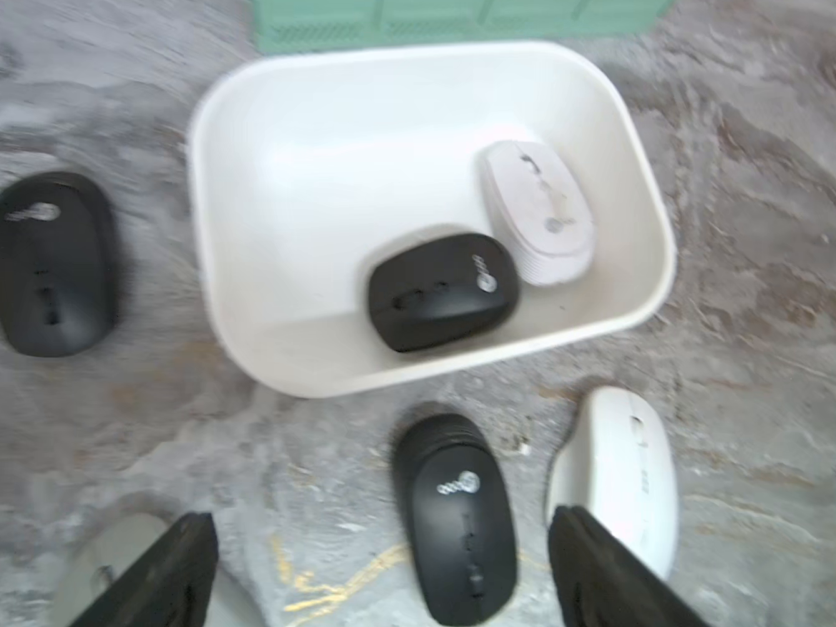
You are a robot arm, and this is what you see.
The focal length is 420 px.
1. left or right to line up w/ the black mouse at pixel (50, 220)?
left
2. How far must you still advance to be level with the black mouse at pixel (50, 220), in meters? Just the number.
0.144
